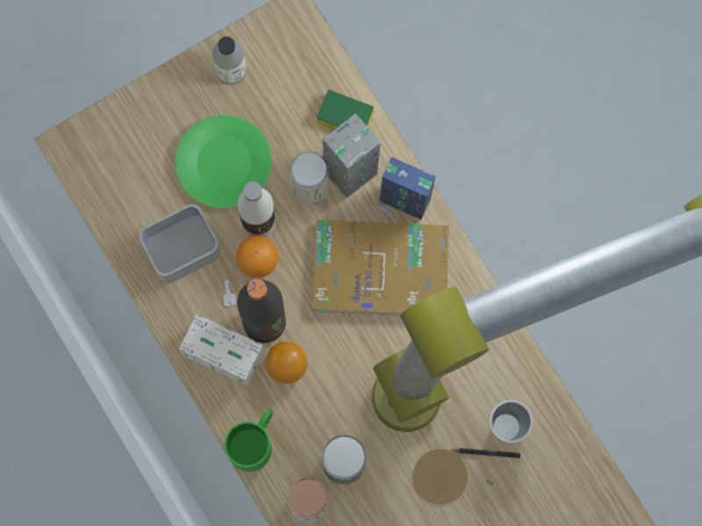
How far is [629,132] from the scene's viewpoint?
3.777 m

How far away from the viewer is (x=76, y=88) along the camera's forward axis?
3786mm

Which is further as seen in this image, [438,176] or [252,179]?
[438,176]

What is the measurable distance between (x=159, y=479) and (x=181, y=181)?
60.5 cm

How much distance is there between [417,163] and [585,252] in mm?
625

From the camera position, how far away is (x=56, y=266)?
370.0 cm

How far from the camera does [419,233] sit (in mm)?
2972

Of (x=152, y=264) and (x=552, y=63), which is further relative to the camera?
(x=552, y=63)

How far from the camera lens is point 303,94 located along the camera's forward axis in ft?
10.016

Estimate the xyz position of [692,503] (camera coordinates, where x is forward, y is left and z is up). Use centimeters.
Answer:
(360.6, -72.7, -51.2)

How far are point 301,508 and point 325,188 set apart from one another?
561 mm

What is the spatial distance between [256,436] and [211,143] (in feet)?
1.743

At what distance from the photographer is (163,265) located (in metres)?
2.981

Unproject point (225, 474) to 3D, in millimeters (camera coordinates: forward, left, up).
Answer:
(3609, 266, -451)

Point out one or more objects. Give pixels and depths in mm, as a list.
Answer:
- pencil [487,452]: 2911 mm
- can [308,500]: 2779 mm

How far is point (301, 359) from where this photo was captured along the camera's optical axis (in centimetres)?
289.1

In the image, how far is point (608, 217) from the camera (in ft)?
12.256

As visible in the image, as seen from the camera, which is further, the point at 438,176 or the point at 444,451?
the point at 438,176
